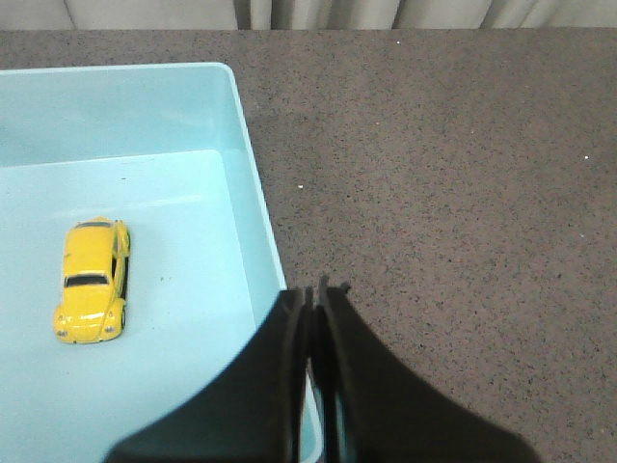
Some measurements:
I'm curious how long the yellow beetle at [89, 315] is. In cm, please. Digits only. 9.6
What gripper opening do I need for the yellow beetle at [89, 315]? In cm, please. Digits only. 4.8
